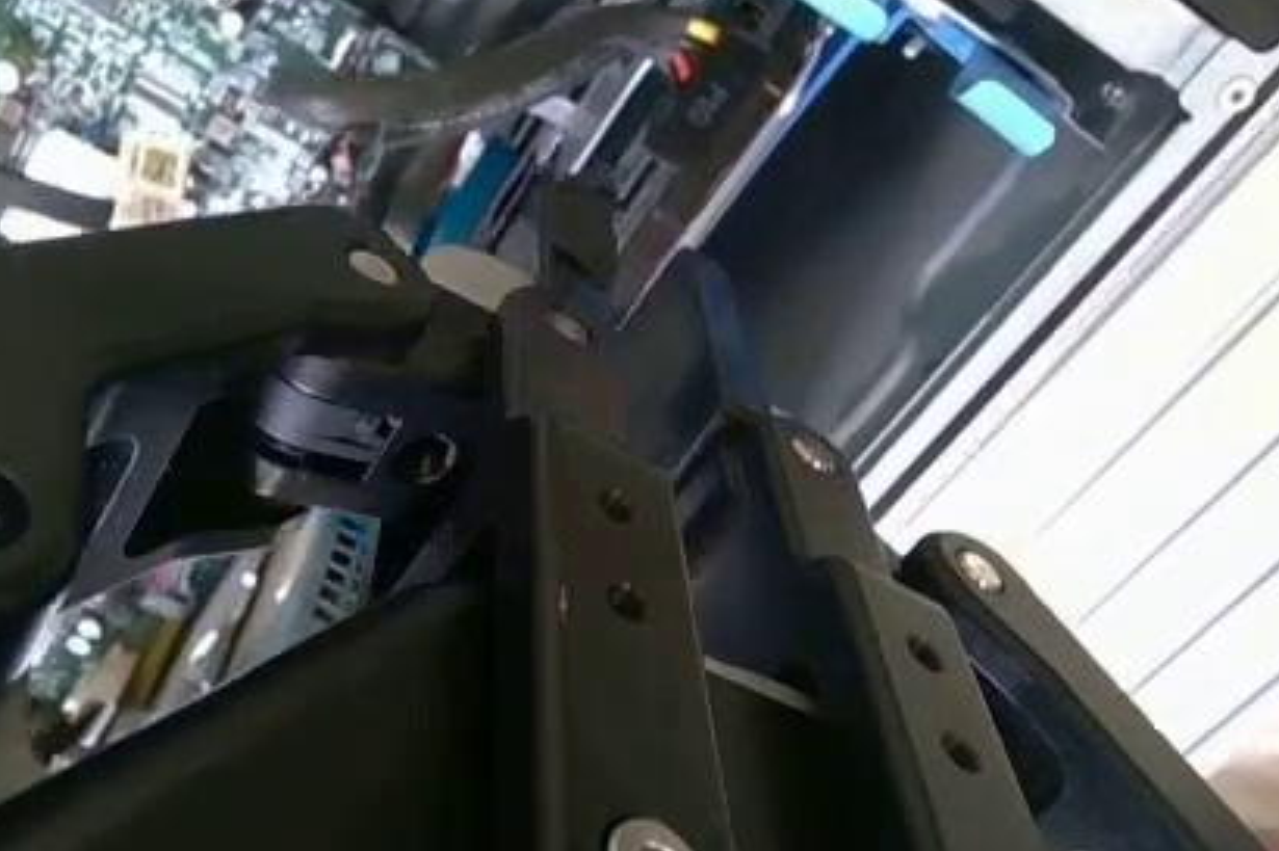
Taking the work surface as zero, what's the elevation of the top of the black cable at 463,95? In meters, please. About 0.183 m.
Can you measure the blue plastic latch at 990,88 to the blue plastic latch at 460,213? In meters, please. About 0.113 m.
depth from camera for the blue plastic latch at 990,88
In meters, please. About 0.183 m.
